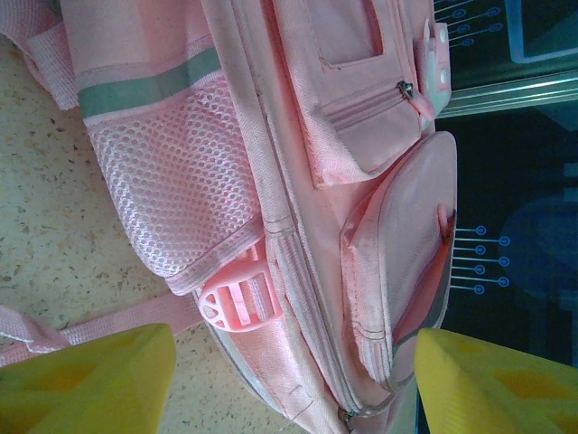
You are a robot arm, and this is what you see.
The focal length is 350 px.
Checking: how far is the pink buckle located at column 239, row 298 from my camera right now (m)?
I'd say 0.161 m.
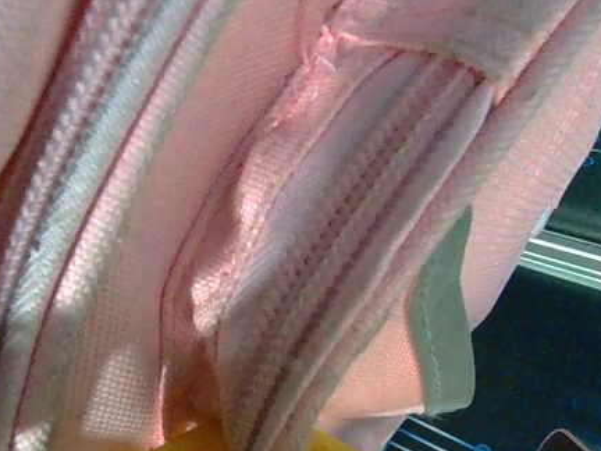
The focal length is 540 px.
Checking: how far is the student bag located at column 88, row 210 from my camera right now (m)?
I'd say 0.066 m.
